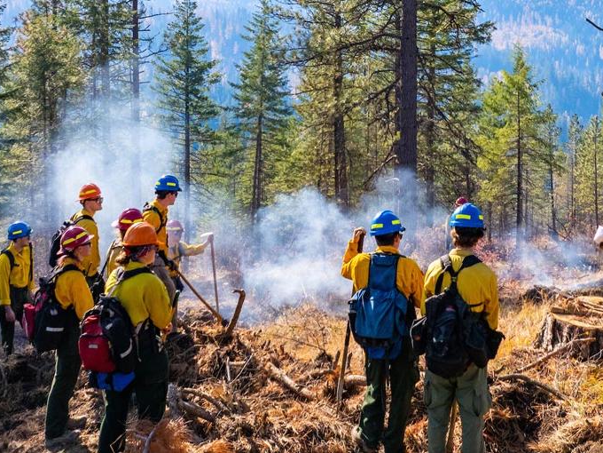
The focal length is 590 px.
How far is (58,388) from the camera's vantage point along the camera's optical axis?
16.9 feet

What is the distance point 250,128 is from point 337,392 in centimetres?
2722

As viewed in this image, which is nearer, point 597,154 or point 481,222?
point 481,222

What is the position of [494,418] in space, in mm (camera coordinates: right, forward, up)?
(1567, 4579, -1556)

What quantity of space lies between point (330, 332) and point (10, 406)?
3784 mm

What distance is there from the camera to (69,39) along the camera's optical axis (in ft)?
79.5

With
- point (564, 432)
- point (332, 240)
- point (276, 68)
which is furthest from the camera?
point (332, 240)

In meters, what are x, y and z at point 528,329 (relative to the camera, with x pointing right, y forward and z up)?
(2.77, 6.84, -1.26)

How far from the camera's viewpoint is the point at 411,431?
184 inches

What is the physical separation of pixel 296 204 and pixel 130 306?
735 inches

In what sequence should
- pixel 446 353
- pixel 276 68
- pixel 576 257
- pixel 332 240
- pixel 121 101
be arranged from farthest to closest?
1. pixel 121 101
2. pixel 332 240
3. pixel 276 68
4. pixel 576 257
5. pixel 446 353

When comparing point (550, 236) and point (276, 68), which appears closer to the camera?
point (276, 68)

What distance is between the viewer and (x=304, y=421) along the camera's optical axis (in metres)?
4.85

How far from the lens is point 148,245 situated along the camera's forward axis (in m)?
4.29

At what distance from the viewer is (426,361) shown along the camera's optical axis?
3655mm

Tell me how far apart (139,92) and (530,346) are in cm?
2453

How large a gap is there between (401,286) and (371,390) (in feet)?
2.74

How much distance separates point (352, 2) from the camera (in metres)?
12.4

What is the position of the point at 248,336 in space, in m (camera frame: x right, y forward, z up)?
(-0.59, 7.12, -1.30)

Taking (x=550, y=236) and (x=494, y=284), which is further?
(x=550, y=236)

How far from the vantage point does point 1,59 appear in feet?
64.3

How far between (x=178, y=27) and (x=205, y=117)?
14.4 feet

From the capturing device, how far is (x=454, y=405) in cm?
401
